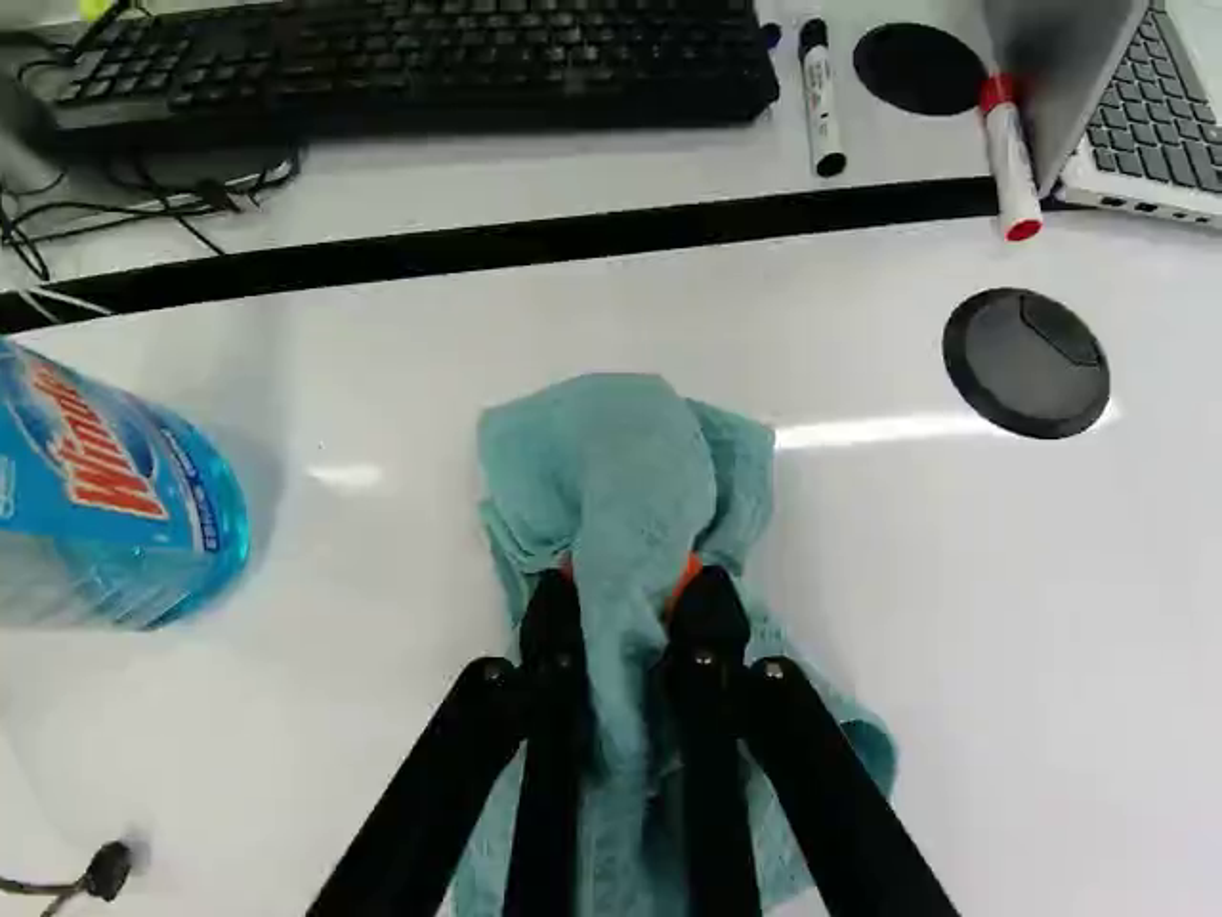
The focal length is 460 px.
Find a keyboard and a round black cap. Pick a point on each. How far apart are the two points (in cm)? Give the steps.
Keyboard: at (411, 67), depth ≈ 25.7 cm
Round black cap: at (1024, 362), depth ≈ 24.0 cm
Difference in the image plane ≈ 37.7 cm
Depth difference = 25.7 - 24.0 = 1.7 cm
Total distance = √(difference in the image plane² + depth difference²) = √(37.7² + 1.7²) = 37.7 cm
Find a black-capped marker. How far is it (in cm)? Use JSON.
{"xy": [821, 106], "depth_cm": 26.5}
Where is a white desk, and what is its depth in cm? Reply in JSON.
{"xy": [1070, 650], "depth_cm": 20.3}
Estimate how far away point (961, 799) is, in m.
0.187
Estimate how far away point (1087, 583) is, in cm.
21.1
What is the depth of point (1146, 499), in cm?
22.2
